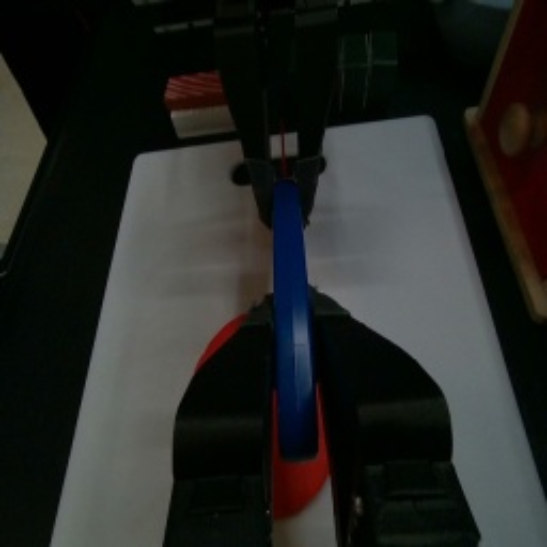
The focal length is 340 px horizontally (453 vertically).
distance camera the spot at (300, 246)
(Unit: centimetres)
13.9
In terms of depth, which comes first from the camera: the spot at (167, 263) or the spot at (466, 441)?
spot at (466, 441)
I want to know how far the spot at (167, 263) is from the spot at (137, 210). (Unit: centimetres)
5.9
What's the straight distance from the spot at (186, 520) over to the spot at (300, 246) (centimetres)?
9.0
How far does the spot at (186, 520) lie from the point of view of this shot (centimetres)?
6.8
